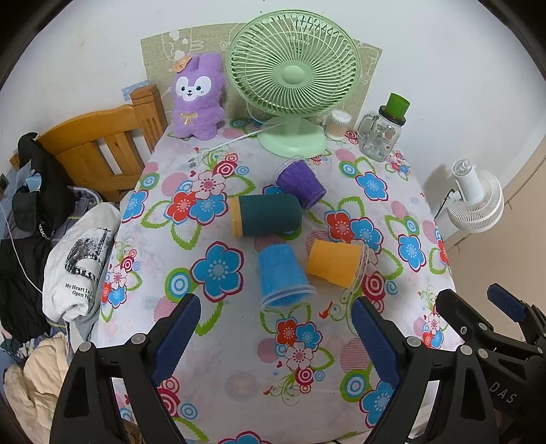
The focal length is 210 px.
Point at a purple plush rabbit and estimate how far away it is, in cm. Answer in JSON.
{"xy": [198, 99], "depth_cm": 37.5}
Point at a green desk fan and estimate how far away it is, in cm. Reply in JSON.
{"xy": [292, 79], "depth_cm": 25.2}
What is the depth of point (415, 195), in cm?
44.7
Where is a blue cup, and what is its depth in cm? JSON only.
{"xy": [282, 276], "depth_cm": 25.9}
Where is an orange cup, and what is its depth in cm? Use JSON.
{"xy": [336, 262], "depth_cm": 28.1}
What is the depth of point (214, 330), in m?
0.274
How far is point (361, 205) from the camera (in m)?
0.407
